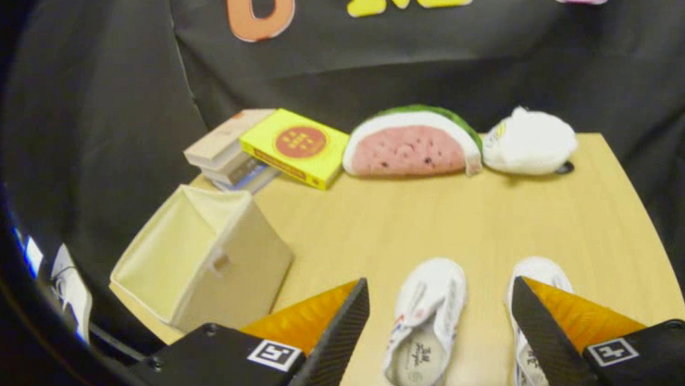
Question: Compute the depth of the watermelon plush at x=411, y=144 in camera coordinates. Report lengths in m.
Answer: 0.576 m from the camera.

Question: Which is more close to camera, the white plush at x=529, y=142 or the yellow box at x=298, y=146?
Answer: It looks like the white plush is nearer.

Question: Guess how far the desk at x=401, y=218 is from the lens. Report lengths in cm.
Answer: That's 53.8 cm.

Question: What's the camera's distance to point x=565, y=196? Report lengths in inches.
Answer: Maybe 17.2 in.

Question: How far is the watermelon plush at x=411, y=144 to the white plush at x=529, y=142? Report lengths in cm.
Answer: It's about 23.4 cm.

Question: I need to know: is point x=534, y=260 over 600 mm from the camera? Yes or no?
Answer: No

